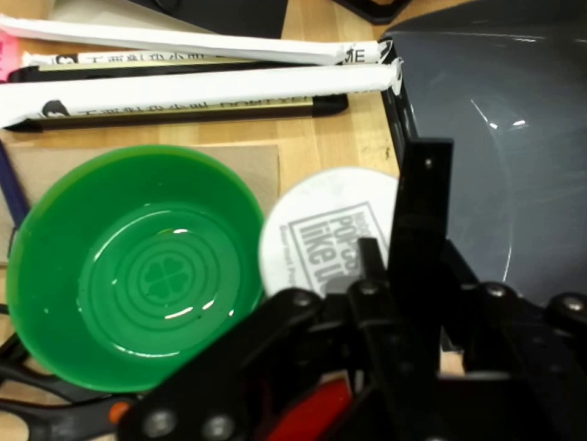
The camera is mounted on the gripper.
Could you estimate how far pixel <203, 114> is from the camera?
Looks like 30.0 cm.
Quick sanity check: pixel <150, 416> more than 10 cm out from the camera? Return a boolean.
False
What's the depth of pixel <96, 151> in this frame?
30.0 cm from the camera.
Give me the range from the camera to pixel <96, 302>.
Depth: 25.3 cm.
